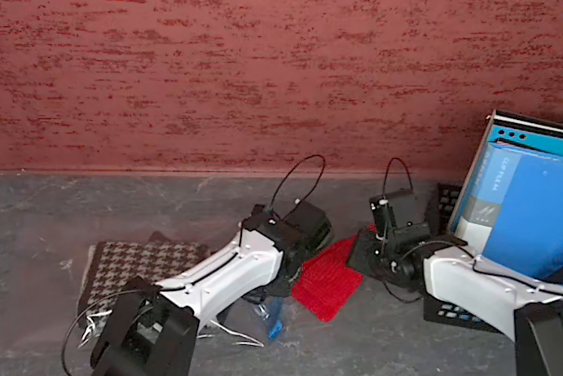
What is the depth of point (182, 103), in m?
1.121
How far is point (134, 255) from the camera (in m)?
1.045
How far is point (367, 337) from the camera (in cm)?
99.8
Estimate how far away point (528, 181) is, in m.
0.862
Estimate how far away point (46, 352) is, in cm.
97.6
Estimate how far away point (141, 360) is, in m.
0.627
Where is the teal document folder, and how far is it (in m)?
(504, 131), 0.876 m
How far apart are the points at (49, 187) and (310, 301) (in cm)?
58.9
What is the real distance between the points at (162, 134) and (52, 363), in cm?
48.8
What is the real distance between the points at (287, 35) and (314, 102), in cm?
15.4
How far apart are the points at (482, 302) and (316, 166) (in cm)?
66.7
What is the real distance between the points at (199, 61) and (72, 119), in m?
0.290
